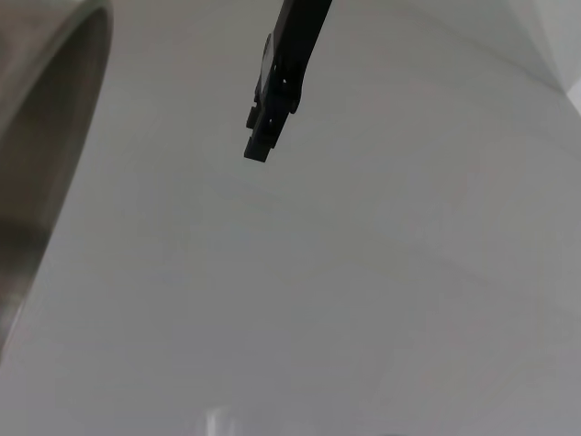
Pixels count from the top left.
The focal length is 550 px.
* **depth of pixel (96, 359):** 361 millimetres.
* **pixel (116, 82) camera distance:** 448 millimetres.
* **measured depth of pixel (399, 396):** 415 millimetres.
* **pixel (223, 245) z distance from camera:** 421 millimetres.
